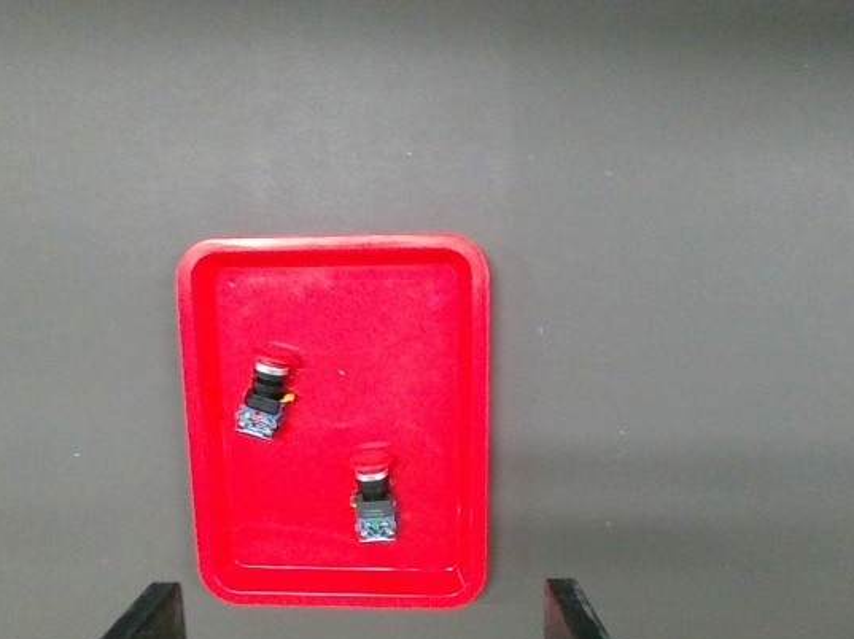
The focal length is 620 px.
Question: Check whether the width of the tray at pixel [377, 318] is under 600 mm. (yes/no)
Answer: Yes.

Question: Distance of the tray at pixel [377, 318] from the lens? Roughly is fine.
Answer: ~546 mm.

